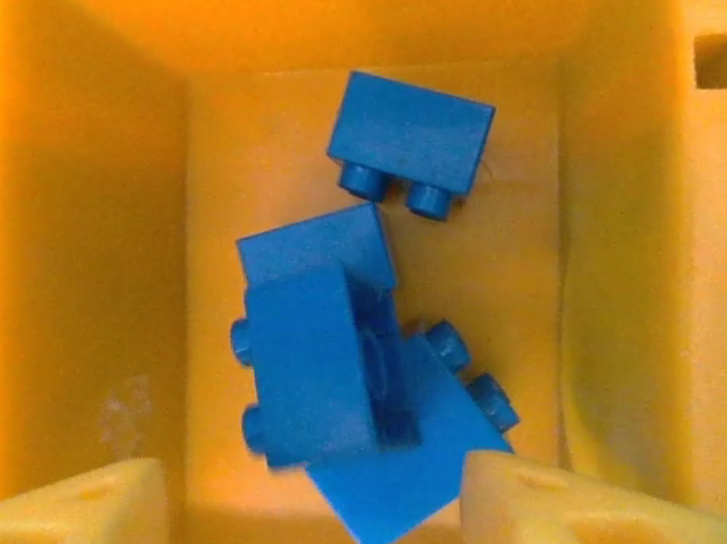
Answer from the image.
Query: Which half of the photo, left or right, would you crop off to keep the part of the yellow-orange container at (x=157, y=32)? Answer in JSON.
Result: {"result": "right"}
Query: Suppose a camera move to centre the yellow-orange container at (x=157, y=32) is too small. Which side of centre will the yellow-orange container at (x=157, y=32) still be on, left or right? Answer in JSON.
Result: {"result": "left"}
